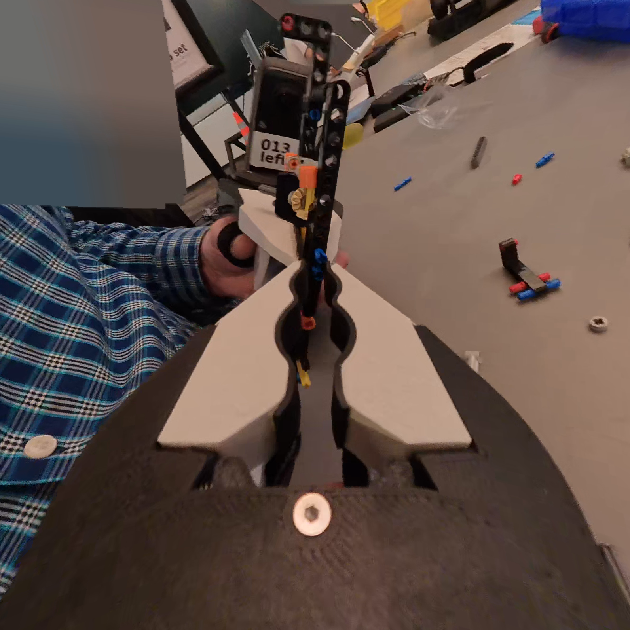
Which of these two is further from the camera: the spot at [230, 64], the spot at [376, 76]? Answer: The spot at [230, 64].
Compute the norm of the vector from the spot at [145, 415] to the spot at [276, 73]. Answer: About 24.0 cm.
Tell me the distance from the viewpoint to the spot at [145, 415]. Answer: About 7.0 cm.
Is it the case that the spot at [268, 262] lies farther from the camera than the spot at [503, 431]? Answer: Yes.
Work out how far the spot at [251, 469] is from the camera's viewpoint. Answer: About 7.6 cm.
